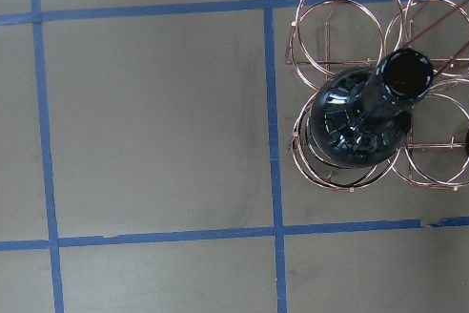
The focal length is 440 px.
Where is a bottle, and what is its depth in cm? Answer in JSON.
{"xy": [360, 116], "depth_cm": 27.7}
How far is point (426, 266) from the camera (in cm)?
48.0
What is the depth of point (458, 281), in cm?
48.1
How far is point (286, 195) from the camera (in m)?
0.474
